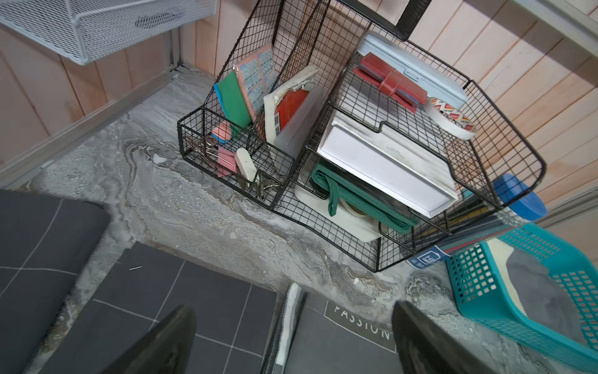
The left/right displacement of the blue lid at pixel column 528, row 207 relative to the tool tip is thirty centimetres right.
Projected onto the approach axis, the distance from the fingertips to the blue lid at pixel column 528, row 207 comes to seventeen centimetres.
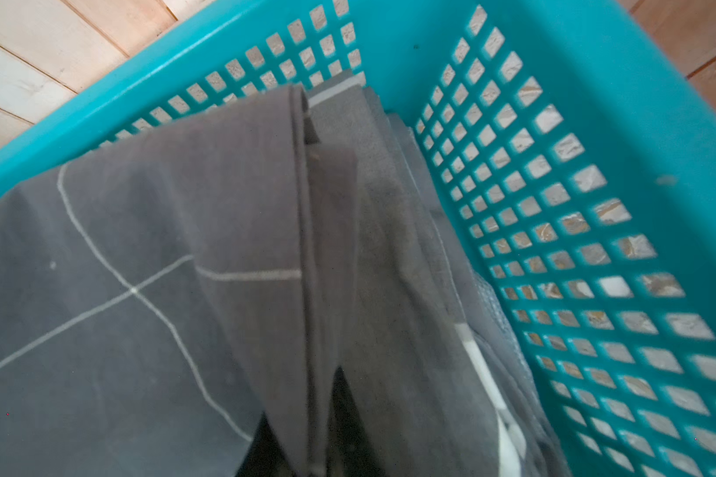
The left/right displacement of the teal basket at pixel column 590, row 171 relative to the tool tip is eight centimetres right.
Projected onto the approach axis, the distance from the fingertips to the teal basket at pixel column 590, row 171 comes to two centimetres.
